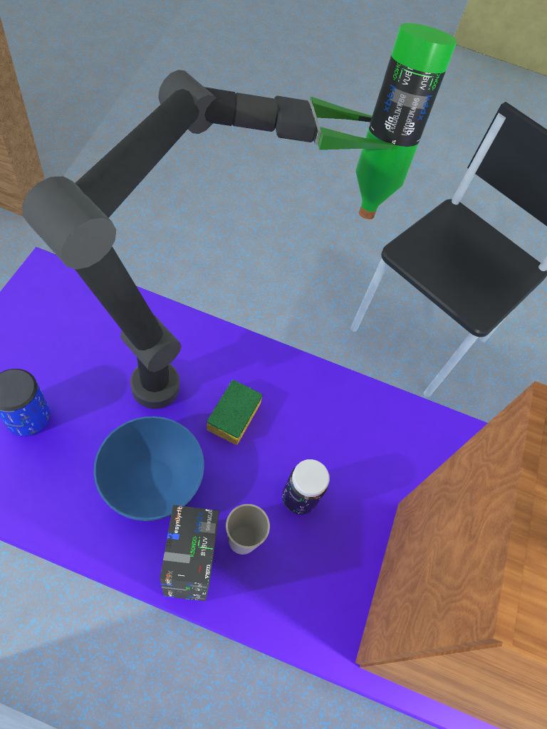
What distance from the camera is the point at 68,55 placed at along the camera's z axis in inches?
114.16

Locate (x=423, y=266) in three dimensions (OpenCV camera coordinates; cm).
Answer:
(49.1, -32.1, 190.3)

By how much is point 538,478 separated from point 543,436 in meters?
0.047

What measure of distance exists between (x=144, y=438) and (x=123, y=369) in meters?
0.154

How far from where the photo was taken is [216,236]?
245.0cm

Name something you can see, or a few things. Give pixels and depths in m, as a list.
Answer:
- box (189, 552): 0.770 m
- bowl (148, 468): 0.981 m

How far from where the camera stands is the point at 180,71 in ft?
2.943

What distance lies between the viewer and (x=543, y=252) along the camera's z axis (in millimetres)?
2656

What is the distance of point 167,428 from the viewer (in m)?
0.977

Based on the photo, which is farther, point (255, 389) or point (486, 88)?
point (486, 88)

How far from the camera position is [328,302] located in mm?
2356

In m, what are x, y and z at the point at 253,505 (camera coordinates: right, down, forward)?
(-0.031, 0.215, 0.882)

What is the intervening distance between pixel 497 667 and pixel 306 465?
41.2 cm

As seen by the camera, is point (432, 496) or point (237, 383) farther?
point (237, 383)

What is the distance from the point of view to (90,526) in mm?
926

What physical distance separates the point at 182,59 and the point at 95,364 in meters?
2.502

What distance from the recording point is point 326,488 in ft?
2.989

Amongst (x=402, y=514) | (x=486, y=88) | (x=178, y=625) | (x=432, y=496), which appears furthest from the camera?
(x=486, y=88)
